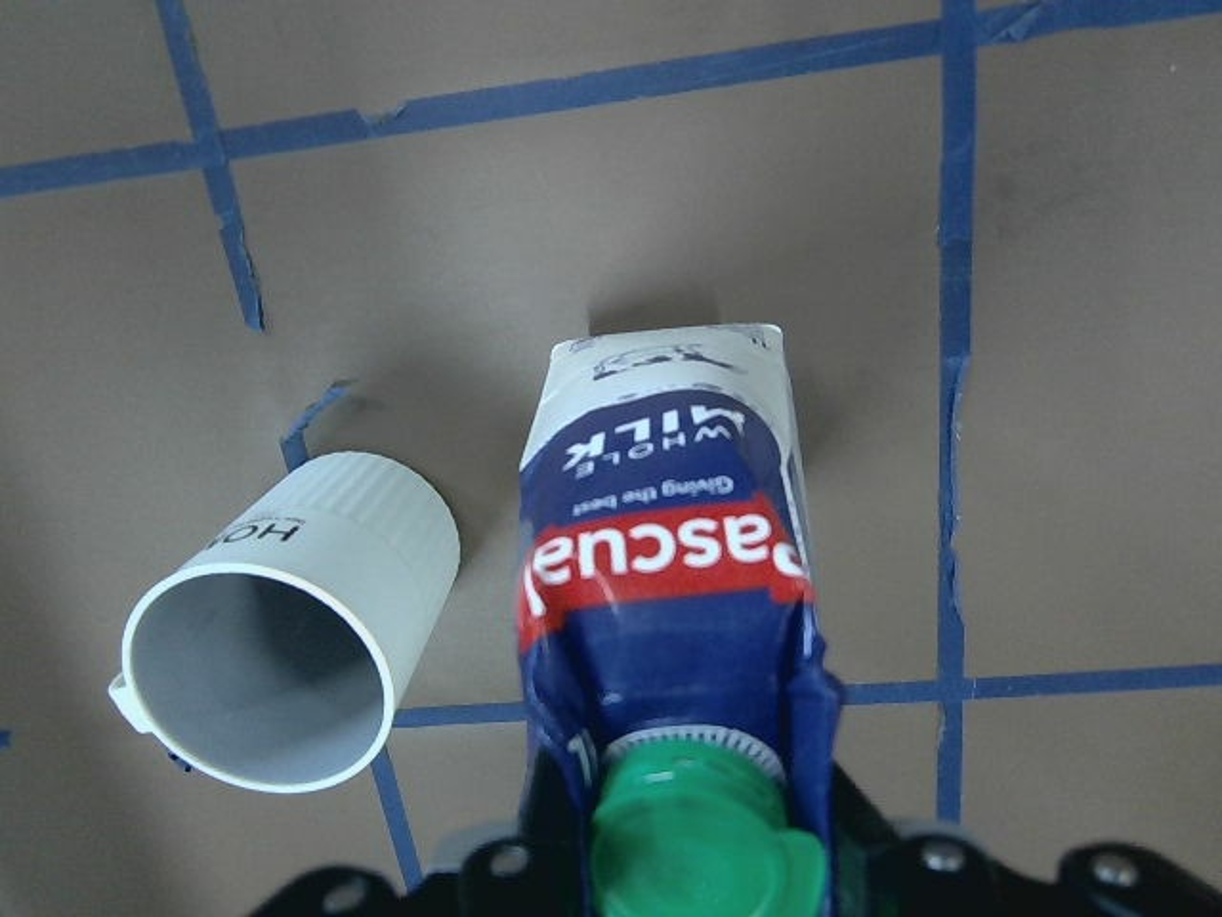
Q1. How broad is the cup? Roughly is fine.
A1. About 8 cm.

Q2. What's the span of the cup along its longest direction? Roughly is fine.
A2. About 12 cm.

